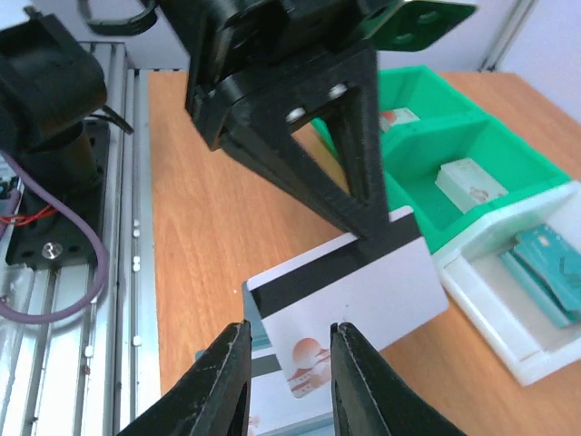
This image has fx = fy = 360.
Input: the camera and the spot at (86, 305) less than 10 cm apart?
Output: no
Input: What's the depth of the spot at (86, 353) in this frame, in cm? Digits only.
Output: 26.4
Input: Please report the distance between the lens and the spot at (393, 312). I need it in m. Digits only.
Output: 0.160
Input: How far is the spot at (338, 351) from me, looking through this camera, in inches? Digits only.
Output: 3.5
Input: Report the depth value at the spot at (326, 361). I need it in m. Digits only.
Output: 0.147
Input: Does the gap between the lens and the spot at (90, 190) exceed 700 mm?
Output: no
